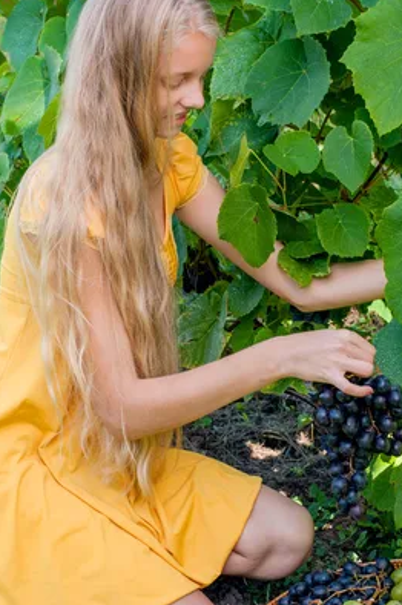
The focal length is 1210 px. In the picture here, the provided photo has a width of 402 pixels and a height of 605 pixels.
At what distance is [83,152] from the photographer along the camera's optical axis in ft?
7.15

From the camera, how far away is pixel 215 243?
2.48m

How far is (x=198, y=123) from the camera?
2.56 meters

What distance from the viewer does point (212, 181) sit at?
2.51 m

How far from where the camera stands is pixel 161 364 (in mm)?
2356

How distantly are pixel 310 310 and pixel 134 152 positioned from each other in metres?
0.47

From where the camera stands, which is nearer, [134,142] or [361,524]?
[134,142]

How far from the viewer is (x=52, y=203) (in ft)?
7.15

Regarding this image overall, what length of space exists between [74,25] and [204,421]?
1133mm

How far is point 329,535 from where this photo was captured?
2.69 metres

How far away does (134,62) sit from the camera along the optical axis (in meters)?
2.12

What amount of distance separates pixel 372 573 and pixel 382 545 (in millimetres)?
332

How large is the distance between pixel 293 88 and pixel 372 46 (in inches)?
11.3

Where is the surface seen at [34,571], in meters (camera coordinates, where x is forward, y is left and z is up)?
(2.23, 0.31, -0.50)

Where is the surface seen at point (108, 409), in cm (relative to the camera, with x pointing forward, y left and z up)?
(223, 17, -20)

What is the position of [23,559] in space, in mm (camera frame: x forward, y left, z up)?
(2245, 331, -479)

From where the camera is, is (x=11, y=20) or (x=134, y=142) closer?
(x=134, y=142)

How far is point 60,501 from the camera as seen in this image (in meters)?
2.30

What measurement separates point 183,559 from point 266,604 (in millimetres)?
218

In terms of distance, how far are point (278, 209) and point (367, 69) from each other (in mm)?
415
